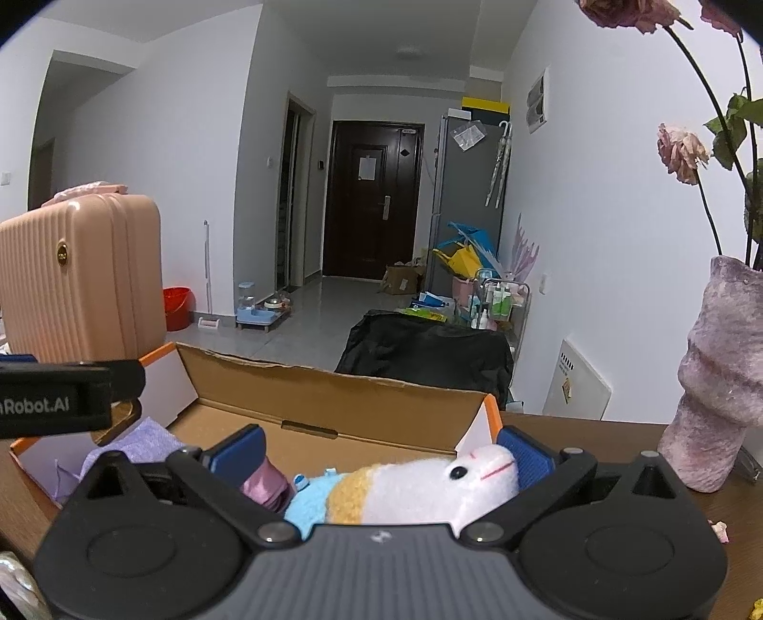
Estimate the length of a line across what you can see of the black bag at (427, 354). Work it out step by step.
Real span ~ 49.3 cm
Opposite edges: (348, 337), (511, 372)
Span in the image = sqrt((511 - 348)**2 + (372 - 337)**2) = 167 px
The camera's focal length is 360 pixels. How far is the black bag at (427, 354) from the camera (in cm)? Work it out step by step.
Depth = focal length * real span / span in the image = 360 * 49.3 / 167 = 106.3 cm
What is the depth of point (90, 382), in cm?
9.6
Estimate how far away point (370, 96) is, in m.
3.74
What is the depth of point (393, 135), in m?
3.96
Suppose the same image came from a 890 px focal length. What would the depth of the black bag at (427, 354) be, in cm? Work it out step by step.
Depth = focal length * real span / span in the image = 890 * 49.3 / 167 = 262.7 cm
